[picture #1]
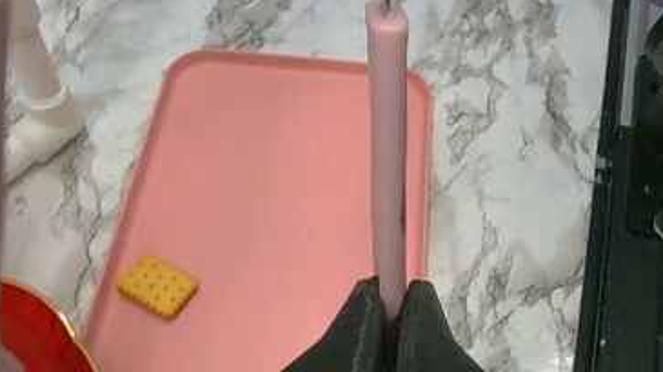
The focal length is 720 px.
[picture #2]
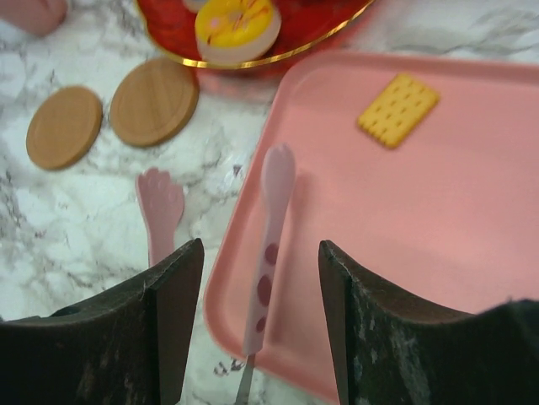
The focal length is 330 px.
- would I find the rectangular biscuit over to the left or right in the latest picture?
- Right
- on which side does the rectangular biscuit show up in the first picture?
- Left
